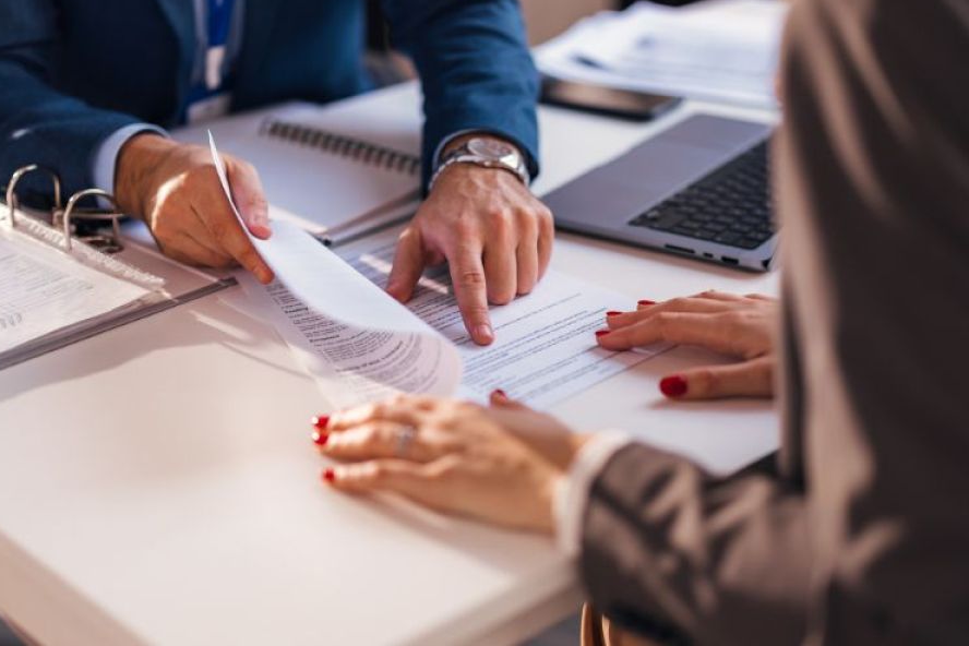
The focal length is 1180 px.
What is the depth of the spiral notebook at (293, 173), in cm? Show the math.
Edge pixels: (185, 129), (394, 223)
Real size ≈ 29.2 cm
Apparent size = √((394 − 185)² + (223 − 129)²) = 229 px
Depth = focal length × real size / apparent size = 1180 × 29.2 / 229 = 150.5 cm
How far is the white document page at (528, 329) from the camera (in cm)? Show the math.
Edge pixels: (348, 256), (630, 307)
Real size ≈ 26.2 cm
Apparent size = √((630 − 348)² + (307 − 256)²) = 287 px
Depth = focal length × real size / apparent size = 1180 × 26.2 / 287 = 107.7 cm
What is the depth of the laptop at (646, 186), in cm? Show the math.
Edge pixels: (543, 196), (775, 246)
Real size ≈ 27.2 cm
Apparent size = √((775 − 543)² + (246 − 196)²) = 237 px
Depth = focal length × real size / apparent size = 1180 × 27.2 / 237 = 135.4 cm
